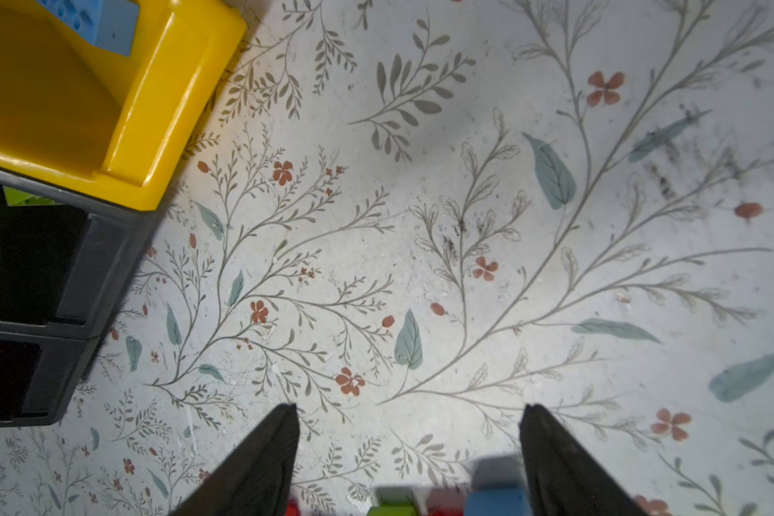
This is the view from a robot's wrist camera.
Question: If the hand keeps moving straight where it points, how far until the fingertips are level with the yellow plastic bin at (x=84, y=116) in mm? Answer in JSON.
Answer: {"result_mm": 141}

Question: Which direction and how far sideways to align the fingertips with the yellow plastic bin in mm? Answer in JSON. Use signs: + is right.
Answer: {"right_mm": -202}

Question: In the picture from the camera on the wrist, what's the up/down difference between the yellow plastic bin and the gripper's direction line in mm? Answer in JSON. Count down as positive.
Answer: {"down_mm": -66}

